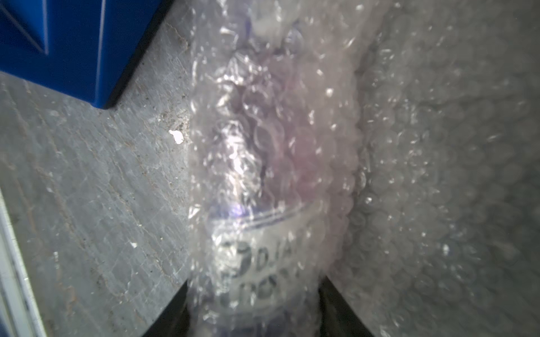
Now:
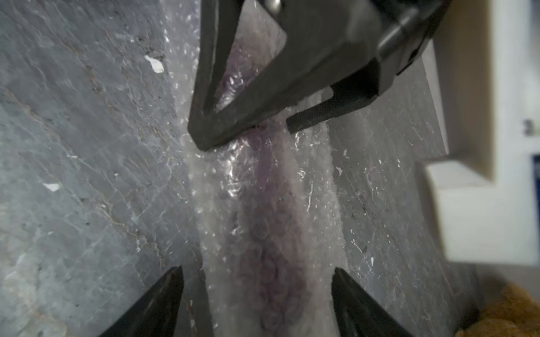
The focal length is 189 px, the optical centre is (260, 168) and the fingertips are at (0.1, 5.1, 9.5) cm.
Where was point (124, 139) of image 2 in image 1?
[163, 210]
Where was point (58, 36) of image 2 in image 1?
[123, 138]
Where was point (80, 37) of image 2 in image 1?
[132, 133]
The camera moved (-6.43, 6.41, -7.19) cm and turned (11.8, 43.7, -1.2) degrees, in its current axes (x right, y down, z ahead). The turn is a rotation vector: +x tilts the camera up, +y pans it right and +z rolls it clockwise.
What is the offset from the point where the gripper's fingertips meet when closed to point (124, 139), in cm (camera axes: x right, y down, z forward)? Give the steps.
Match in image 1: (163, 210)
Lens distortion: small
With the camera's turn undone = (163, 210) rotated by (-11.8, -43.7, 1.2) degrees = (-378, 380)
Shift in x = -378 - 124 = -502 px
Pixels from centre = -378 - 260 = -638 px
Depth = (focal length · move right - pixels from centre · move ahead) / shift = (189 · (-6.43) - (-638) · (-7.19)) / (-502) = (-1215.27 - 4587.22) / (-502) = -5802.49 / (-502) = 11.6 cm
Right of the camera = (x - centre x) · depth / focal length = (124 - 260) · 11.6 / 189 = -8.3 cm
Down from the camera = (y - centre y) · depth / focal length = (139 - 168) · 11.6 / 189 = -1.8 cm
Offset = (right, down, depth) - fingertips = (-8.3, -1.8, 11.6) - (0.1, 5.1, 9.5) = (-8.4, -6.9, 2.1) cm
Is that point where the fingertips would close? no
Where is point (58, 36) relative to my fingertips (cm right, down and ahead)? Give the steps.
Match in image 1: (123, 138)
Lens distortion: small
With the camera's turn undone = (123, 138) rotated by (-11.8, -43.7, 1.2) degrees = (-706, 132)
Shift in x = -706 - 58 = -764 px
Pixels from centre = -706 - 260 = -966 px
Depth = (focal length · move right - pixels from centre · move ahead) / shift = (189 · (-6.43) - (-966) · (-7.19)) / (-764) = (-1215.27 - 6945.54) / (-764) = -8160.81 / (-764) = 10.7 cm
Right of the camera ≈ -11.4 cm
Down from the camera ≈ -7.0 cm
Offset = (right, down, depth) - fingertips = (-11.4, -7.0, 10.7) - (0.1, 5.1, 9.5) = (-11.5, -12.1, 1.2) cm
Is that point where the fingertips would close? no
